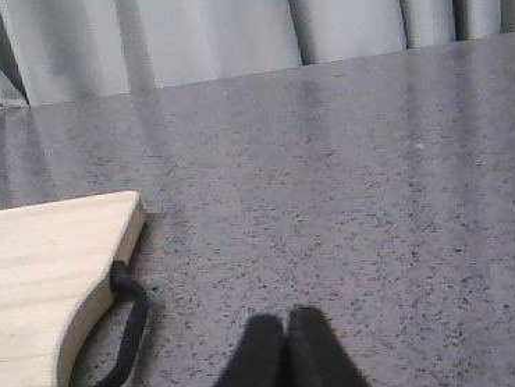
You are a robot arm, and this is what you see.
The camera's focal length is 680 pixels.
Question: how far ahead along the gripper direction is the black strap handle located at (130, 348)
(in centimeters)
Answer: 13.2 cm

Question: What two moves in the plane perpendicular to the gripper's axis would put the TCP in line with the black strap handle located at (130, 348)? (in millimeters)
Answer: 63 mm left; 89 mm down

